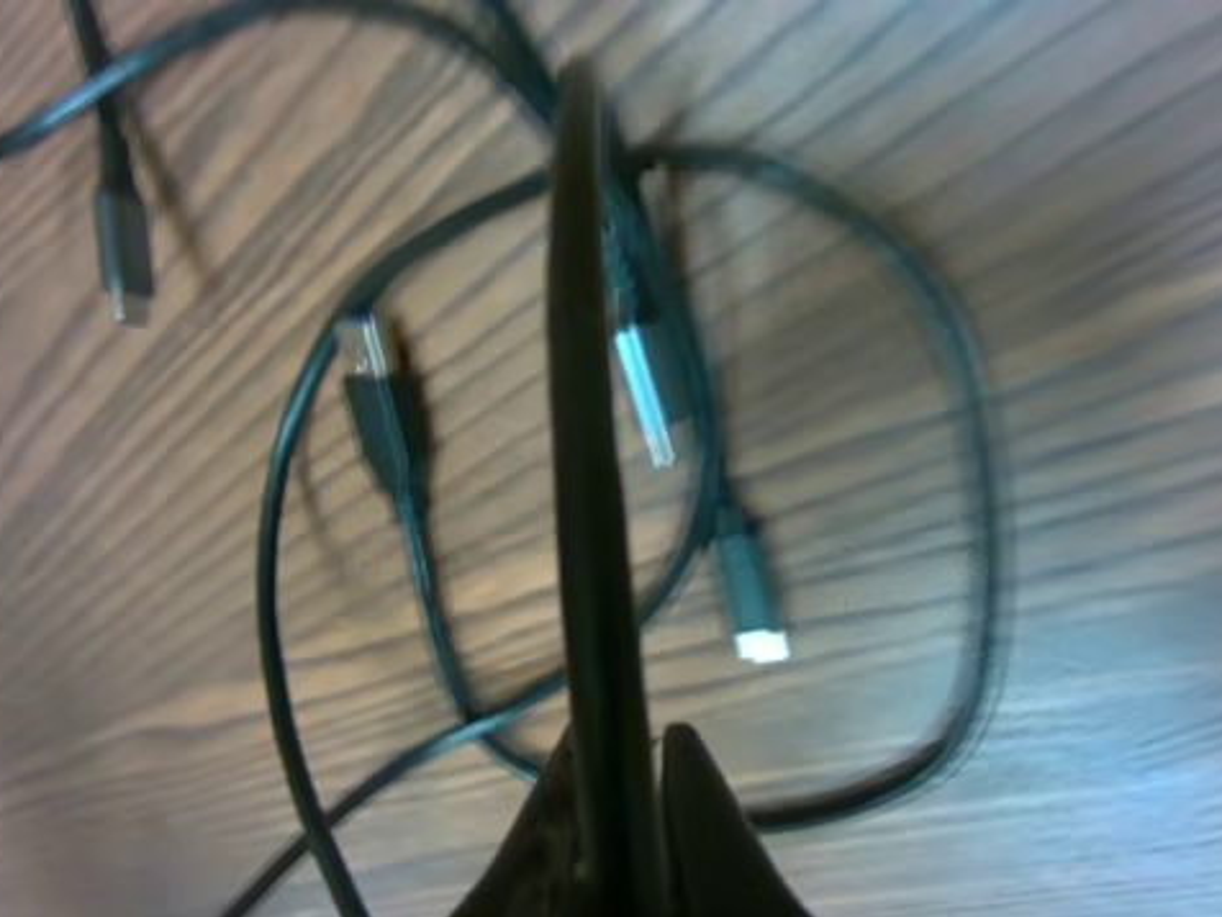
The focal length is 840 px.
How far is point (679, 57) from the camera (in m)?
0.149
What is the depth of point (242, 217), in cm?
18.9
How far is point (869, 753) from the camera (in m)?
0.184
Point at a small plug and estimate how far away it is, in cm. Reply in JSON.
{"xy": [743, 556], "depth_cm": 17.3}
